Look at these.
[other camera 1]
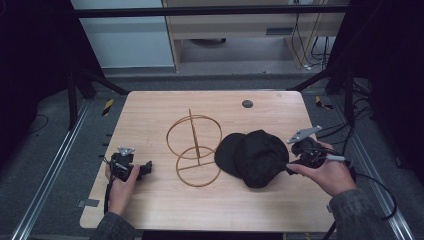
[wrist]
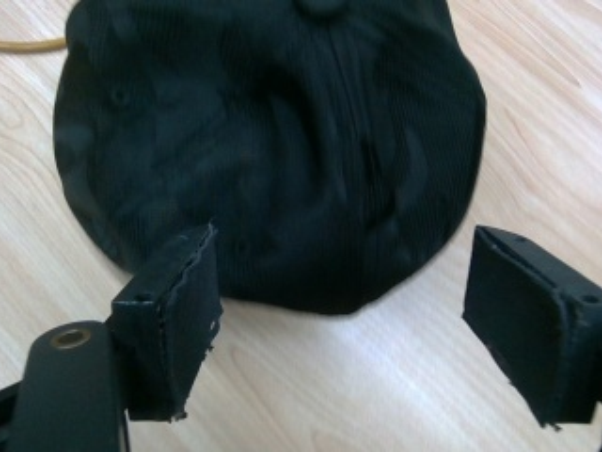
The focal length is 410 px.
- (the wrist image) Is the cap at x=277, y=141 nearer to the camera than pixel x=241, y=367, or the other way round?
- The cap at x=277, y=141.
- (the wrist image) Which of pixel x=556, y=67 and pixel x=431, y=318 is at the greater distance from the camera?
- Pixel x=556, y=67.
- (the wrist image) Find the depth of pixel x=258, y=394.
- 21.6 cm.
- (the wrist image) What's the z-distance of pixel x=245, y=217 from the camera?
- 13.0 cm.
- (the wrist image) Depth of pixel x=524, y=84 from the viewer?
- 28.5 cm.
